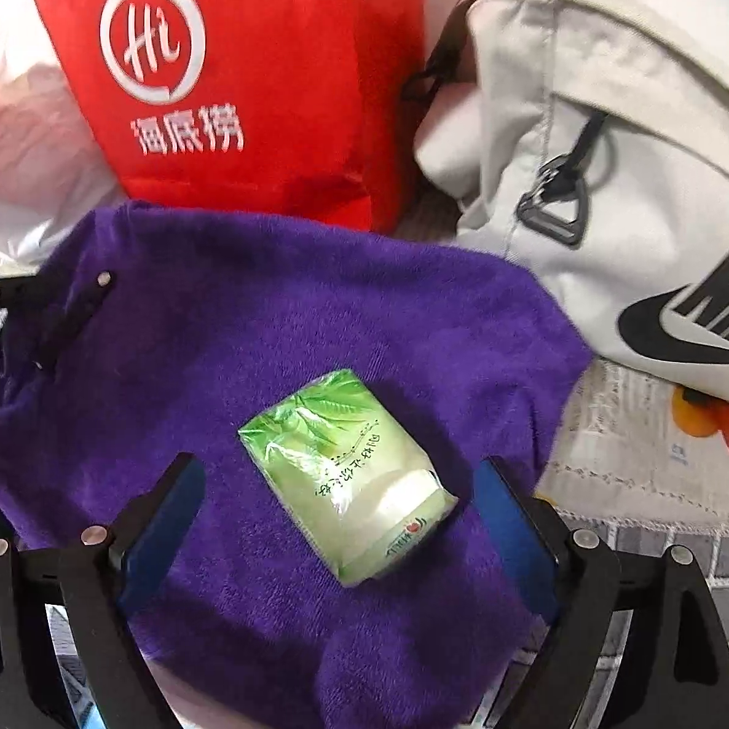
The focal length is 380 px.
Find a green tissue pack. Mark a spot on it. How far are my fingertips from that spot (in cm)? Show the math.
Where the fingertips would meet: pixel (343, 461), depth ≈ 12.9 cm
Green tissue pack: pixel (351, 477), depth ≈ 12.9 cm
Ahead = object depth - fingertip depth = 12.9 - 12.9 = 0.0 cm
Right of the fingertips ≈ 0.3 cm
Down from the fingertips ≈ 0.6 cm
Distance = √(ahead² + right² + down²) = √(0.0² + 0.3² + 0.6²) = 0.7 cm
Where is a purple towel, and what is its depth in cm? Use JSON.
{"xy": [221, 313], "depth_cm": 21.3}
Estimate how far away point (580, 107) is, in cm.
10.5
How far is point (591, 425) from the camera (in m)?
0.159
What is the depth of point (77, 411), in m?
0.187
